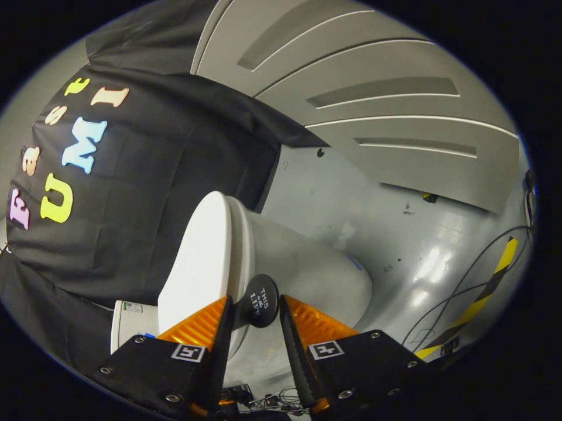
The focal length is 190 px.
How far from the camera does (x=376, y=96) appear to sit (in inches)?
6.02

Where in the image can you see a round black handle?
(261, 301)

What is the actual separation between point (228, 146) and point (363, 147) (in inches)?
34.20

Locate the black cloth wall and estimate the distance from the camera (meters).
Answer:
[141,193], 0.810 meters

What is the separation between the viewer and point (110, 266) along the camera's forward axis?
73.6cm

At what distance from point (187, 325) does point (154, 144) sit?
1057 mm

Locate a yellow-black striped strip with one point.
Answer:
(489, 287)

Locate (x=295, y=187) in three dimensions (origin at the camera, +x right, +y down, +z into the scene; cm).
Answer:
(6.4, -10.8, 79.7)

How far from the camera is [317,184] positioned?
2.315 feet

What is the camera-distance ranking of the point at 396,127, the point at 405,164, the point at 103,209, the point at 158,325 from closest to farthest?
the point at 396,127
the point at 405,164
the point at 158,325
the point at 103,209

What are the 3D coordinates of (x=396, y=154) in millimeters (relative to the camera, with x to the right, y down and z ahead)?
(187, -104, 257)

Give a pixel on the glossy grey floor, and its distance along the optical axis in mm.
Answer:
(404, 234), 398 mm

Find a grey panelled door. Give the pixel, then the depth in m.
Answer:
(375, 105), 0.169 m

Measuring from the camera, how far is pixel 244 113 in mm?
946

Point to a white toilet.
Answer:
[299, 263]

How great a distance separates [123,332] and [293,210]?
29.56 inches

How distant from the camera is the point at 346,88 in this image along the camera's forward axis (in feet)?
0.538

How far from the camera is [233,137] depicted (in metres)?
0.999

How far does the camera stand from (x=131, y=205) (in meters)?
0.791

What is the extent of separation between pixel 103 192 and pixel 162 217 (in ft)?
1.310

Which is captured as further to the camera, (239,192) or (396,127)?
(239,192)

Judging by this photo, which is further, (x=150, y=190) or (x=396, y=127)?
(x=150, y=190)

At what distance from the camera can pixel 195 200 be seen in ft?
3.127
